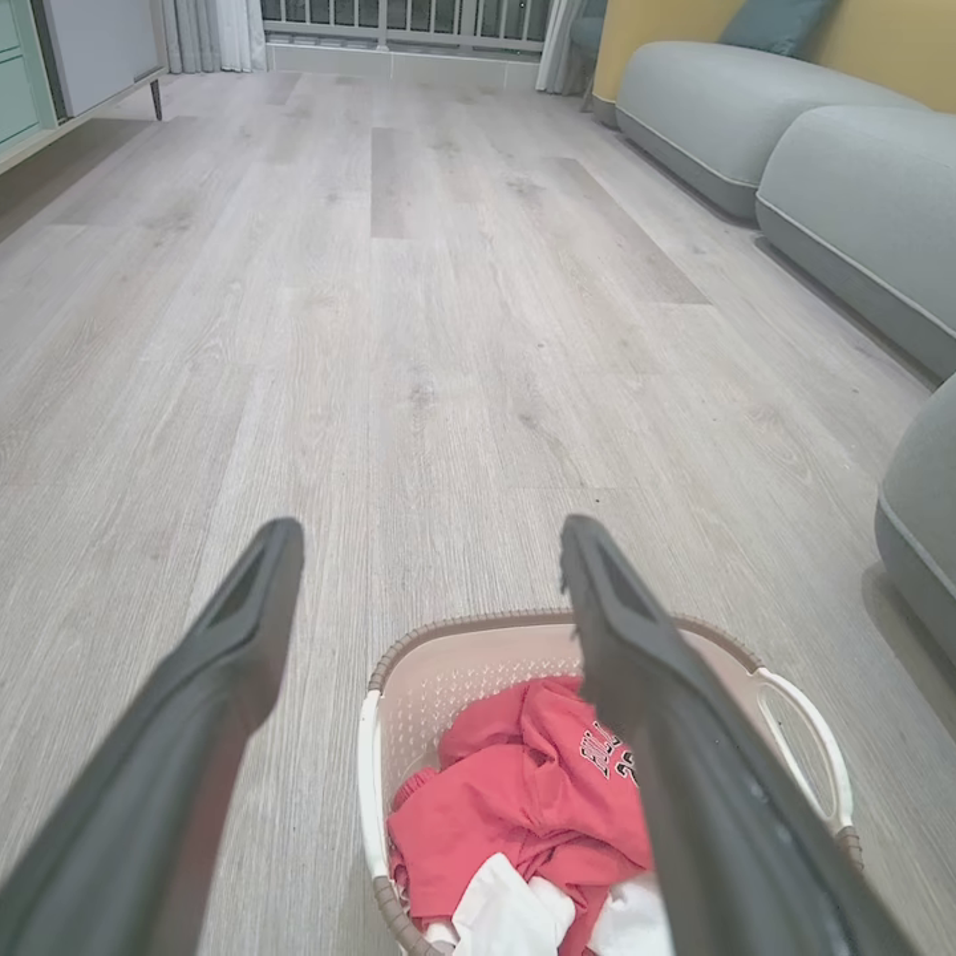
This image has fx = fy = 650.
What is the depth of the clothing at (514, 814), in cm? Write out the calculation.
True span ≈ 16.2 cm
Edge pixels: (439, 752), (607, 891)
Apparent span = sqrt((607 - 439)^2 + (891 - 752)^2) = 218 px
Depth = focal length * true span / apparent span = 650 * 16.2 / 218 = 48.3 cm
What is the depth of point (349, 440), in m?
0.932
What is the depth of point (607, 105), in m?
2.949
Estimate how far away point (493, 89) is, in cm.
357.1
